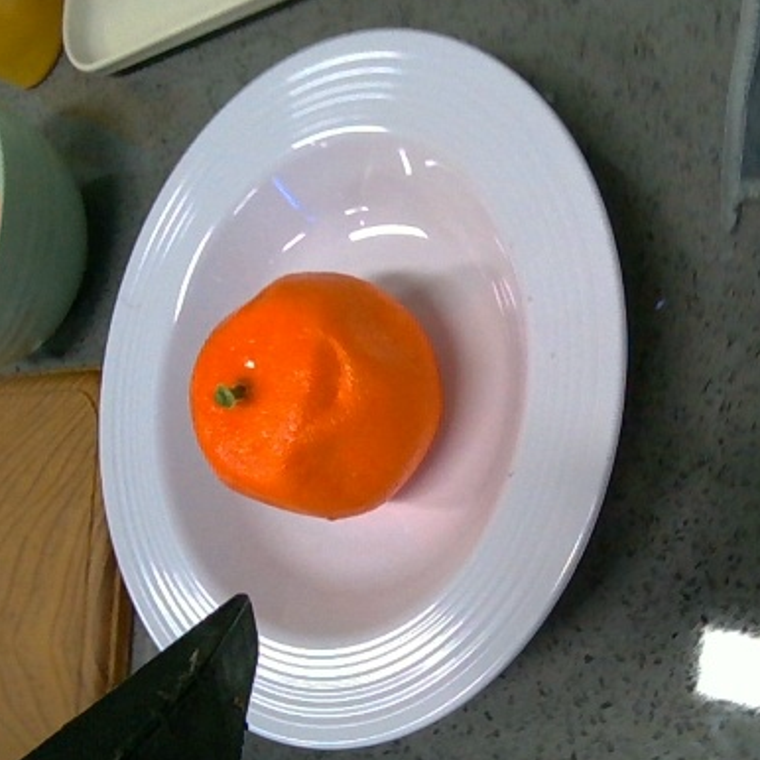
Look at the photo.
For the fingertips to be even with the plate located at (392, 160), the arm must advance 182 mm.
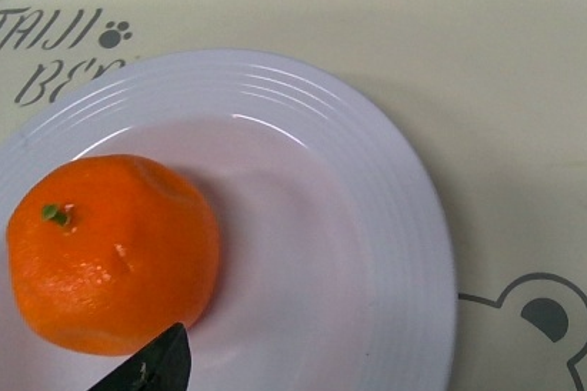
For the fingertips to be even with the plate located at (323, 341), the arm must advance 87 mm.
